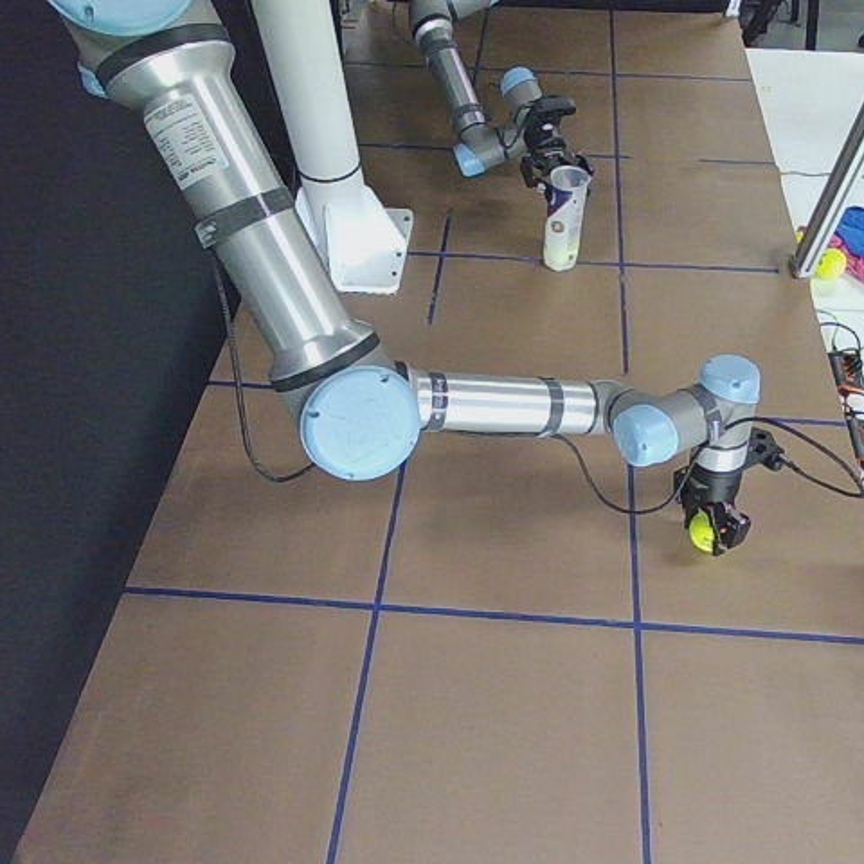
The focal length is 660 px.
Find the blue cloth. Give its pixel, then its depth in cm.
(857, 227), 167.9 cm
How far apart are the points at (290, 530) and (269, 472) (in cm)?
11.8
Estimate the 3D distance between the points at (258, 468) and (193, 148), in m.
0.70
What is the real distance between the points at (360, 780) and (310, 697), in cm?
13.4
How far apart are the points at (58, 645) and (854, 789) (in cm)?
118.1
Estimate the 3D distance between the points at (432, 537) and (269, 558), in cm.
26.3
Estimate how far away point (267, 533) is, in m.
1.09
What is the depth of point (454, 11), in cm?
154.0
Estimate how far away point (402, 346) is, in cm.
132.5
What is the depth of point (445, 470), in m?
1.16
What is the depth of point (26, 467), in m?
0.92
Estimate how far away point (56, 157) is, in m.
0.91
